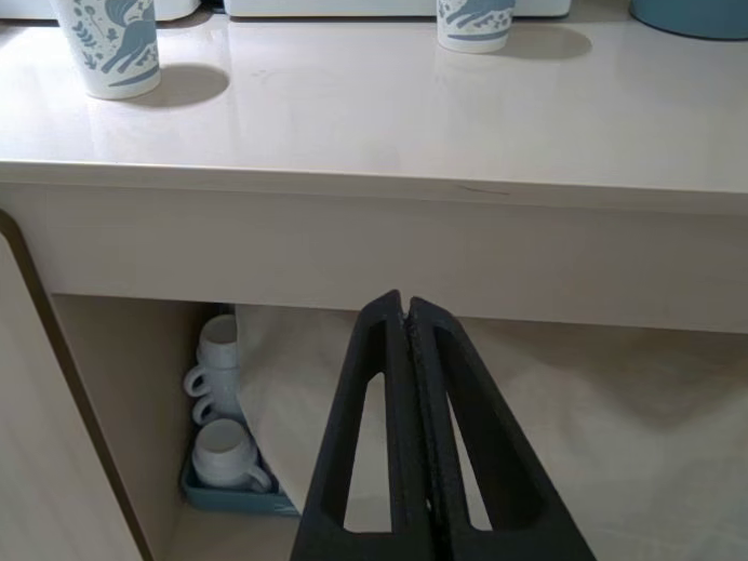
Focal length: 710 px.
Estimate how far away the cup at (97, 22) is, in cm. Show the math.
Real span ~ 5.9 cm
Edges: (59, 26), (154, 17)
Apparent span = sqrt((154 - 59)**2 + (26 - 17)**2) = 95 px
Distance = focal length * real span / apparent span = 710 * 5.9 / 95 = 44.1 cm
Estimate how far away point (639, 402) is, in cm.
67.1
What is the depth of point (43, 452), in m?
0.605
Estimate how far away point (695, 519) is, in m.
0.688
